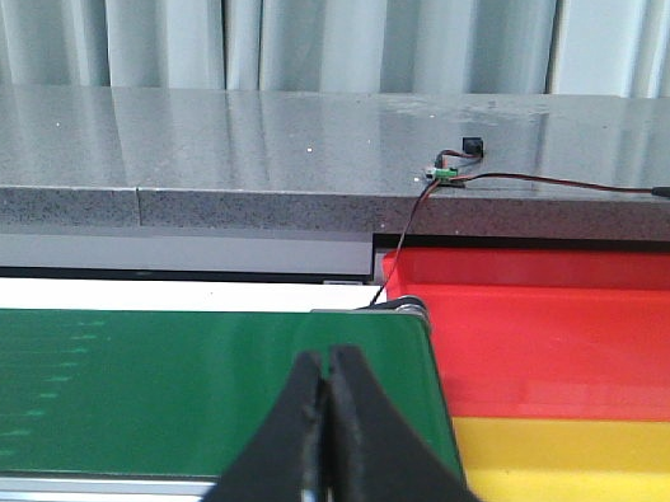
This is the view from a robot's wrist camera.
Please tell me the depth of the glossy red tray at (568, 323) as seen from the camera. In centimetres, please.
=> 54.6cm.
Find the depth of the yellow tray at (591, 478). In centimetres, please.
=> 37.9cm.
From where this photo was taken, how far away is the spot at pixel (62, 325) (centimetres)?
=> 39.5cm.
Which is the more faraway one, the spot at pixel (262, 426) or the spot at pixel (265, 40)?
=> The spot at pixel (265, 40).
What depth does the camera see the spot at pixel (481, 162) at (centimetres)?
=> 68.8cm.
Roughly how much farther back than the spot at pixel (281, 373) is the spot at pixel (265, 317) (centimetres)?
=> 5.5cm.
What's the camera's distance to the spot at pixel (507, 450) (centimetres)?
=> 38.4cm.
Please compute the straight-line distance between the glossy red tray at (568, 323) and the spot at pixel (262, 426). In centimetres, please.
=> 50.7cm.
